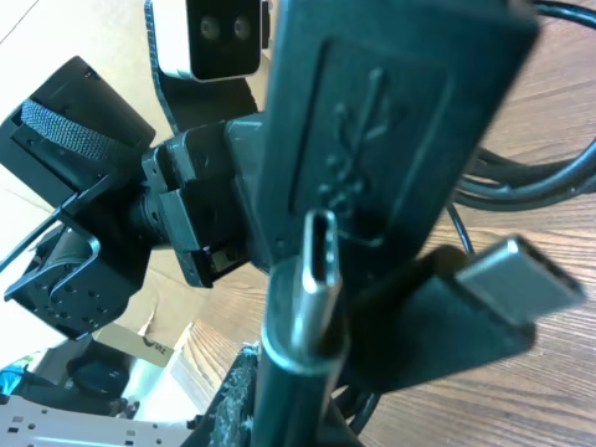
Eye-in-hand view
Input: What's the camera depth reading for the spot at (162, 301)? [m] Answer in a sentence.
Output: The distance from the camera to the spot at (162, 301) is 0.956 m.
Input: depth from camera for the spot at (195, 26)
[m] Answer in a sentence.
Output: The spot at (195, 26) is at a depth of 0.160 m.
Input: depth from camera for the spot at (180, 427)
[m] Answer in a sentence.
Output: Measured from the camera, the spot at (180, 427) is 0.449 m away.
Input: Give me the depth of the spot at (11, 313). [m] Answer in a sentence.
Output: From the viewpoint of this photo, the spot at (11, 313) is 0.259 m away.
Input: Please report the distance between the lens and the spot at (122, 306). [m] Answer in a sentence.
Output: The distance between the lens and the spot at (122, 306) is 0.254 m.
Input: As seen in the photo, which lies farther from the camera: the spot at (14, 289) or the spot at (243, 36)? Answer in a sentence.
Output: Of the spot at (14, 289) and the spot at (243, 36), the more distant from the viewpoint is the spot at (14, 289).
